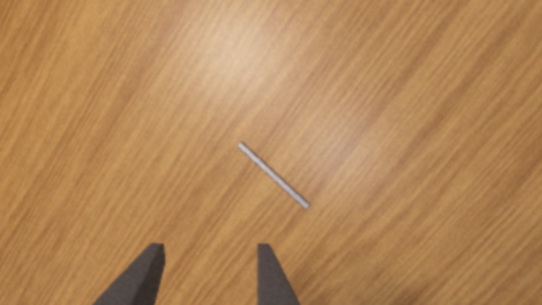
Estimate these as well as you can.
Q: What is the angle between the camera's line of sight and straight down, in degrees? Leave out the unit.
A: 13
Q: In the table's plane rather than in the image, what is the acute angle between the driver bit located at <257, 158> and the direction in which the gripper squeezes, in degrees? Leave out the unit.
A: 41
